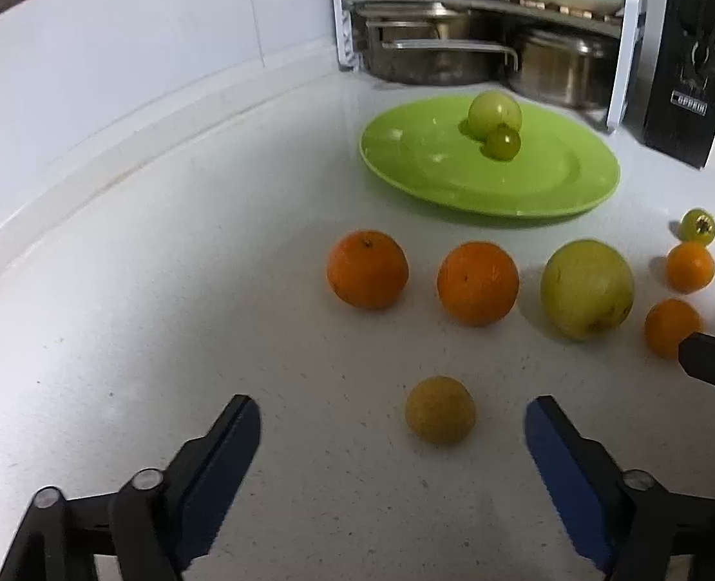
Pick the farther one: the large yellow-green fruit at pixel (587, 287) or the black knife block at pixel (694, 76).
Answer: black knife block
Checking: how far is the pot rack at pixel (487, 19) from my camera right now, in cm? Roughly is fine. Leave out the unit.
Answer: 40
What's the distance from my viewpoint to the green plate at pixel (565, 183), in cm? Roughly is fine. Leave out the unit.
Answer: 27
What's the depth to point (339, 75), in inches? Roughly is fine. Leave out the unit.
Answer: 21
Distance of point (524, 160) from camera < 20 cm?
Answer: no
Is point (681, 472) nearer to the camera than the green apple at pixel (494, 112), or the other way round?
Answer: point (681, 472)
